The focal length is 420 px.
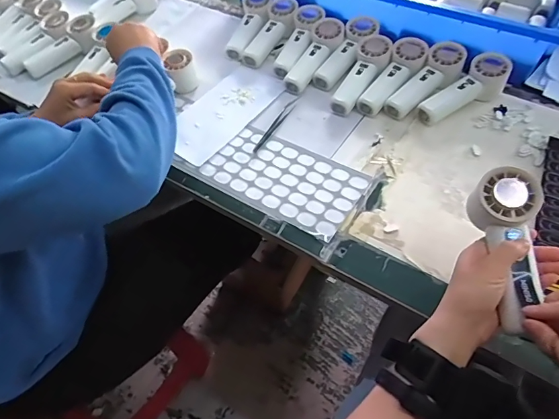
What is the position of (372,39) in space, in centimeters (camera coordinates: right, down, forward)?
(16.4, -29.9, 73.4)

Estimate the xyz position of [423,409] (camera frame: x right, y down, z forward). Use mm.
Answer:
(128, 177, 369)

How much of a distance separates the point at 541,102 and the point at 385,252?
46.7 centimetres

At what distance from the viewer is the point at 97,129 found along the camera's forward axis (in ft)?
1.344

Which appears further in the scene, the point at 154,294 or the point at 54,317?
the point at 154,294

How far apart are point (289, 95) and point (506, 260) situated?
457 millimetres

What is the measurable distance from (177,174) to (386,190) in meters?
0.311

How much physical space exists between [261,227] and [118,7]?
0.645m

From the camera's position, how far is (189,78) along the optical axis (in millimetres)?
745

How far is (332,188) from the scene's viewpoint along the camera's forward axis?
1.978ft

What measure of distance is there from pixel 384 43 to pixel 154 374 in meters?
1.032

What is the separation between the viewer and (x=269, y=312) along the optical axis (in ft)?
4.257

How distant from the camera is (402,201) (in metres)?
0.586

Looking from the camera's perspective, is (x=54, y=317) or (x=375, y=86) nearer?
(x=54, y=317)

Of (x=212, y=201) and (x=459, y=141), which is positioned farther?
(x=459, y=141)

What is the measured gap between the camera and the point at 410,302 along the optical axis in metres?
0.499

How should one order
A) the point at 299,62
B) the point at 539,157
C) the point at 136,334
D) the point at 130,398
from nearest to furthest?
1. the point at 539,157
2. the point at 299,62
3. the point at 136,334
4. the point at 130,398

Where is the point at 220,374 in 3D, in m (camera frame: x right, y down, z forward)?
(-0.165, 0.463, 1.168)

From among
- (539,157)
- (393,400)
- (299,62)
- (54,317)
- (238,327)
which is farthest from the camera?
(238,327)

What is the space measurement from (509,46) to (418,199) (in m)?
0.385

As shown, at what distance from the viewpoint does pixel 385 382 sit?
39.2 centimetres

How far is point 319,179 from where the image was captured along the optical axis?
613 millimetres

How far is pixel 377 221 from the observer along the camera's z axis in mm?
569
